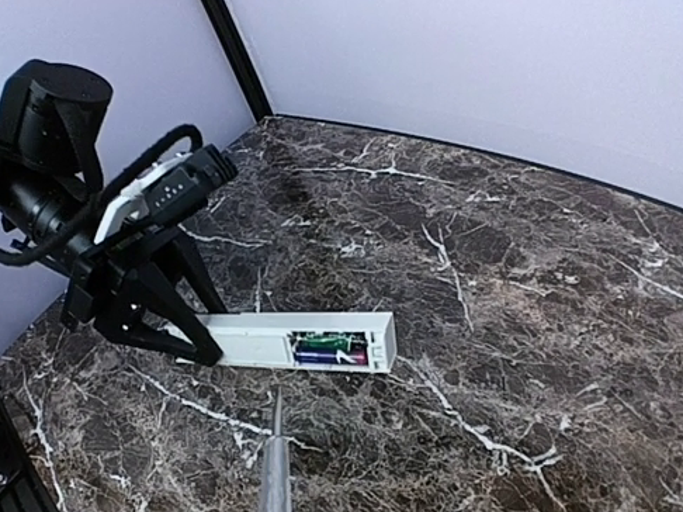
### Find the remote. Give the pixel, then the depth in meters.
(287, 342), 0.285 m

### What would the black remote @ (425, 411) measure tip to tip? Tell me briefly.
I can't tell, because I don't see any black remote.

